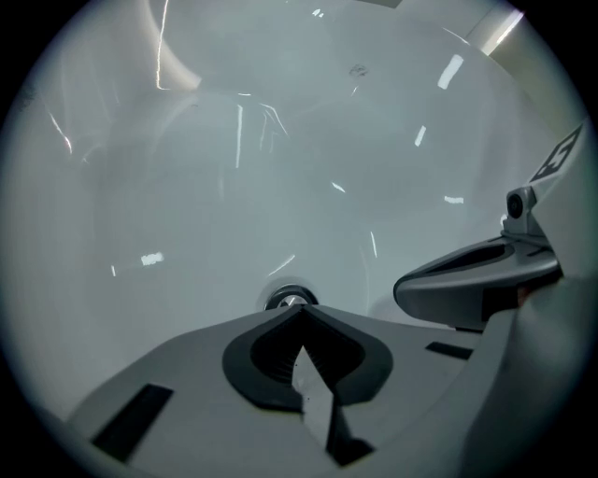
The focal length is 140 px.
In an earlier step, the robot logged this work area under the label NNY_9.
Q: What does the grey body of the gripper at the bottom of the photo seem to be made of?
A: It seems to be made of plastic.
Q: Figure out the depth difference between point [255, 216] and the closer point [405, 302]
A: ~3.8 inches
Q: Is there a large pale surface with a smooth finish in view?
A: Yes, there is.
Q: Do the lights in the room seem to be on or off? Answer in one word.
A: On
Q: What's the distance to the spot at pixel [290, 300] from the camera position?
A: ~6.0 inches
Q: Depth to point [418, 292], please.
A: ~2.7 inches
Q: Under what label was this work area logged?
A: The work area was logged under the label NNY_9.
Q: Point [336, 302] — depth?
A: ~6.7 inches
